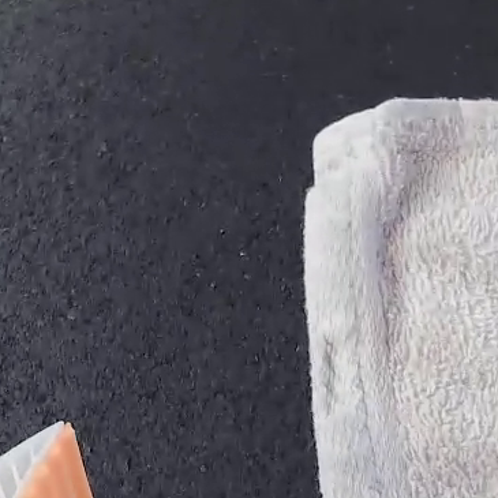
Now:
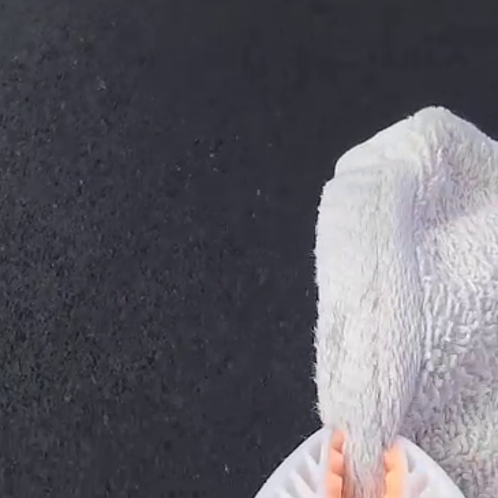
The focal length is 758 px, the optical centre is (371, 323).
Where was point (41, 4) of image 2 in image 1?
[36, 38]
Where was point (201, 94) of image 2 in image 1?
[229, 163]
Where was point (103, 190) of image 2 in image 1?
[97, 302]
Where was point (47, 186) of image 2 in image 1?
[29, 293]
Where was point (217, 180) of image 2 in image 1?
[249, 292]
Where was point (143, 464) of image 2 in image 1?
out of view
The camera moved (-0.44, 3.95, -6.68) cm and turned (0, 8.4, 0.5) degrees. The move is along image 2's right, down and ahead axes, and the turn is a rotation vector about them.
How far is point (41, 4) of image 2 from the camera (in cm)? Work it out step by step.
Same point in image 1: (36, 38)
Lens distortion: too large to triangulate
Depth ≈ 25.9 cm
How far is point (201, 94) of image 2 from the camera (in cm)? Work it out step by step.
Same point in image 1: (229, 163)
Lens distortion: too large to triangulate
Depth ≈ 24.8 cm
